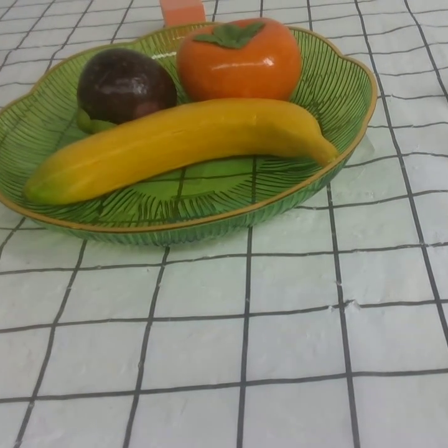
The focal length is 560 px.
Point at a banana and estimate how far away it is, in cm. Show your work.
Position in the image: (196, 132)
Edge pixels: (38, 166), (319, 125)
Size in the image = √((319 - 38)² + (166 - 125)²) = 284 px
Actual size ≈ 17.2 cm
Depth = focal length · actual size / size in the image = 560 · 17.2 / 284 = 33.9 cm
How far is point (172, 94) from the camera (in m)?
0.40
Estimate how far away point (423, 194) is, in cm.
33.8
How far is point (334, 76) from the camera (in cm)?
39.9
